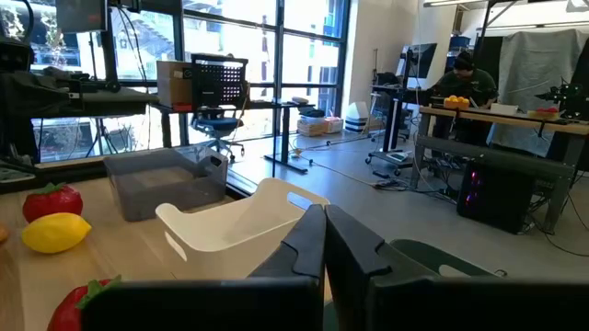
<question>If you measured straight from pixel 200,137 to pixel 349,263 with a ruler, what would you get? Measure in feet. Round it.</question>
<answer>Approx. 12 feet.</answer>
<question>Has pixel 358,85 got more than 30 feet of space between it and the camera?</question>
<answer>No.</answer>
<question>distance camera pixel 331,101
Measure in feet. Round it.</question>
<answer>Approx. 17 feet.</answer>
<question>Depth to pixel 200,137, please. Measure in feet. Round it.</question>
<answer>Approx. 12 feet.</answer>
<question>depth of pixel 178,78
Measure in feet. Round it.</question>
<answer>Approx. 8 feet.</answer>
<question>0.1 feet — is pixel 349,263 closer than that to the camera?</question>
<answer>No.</answer>
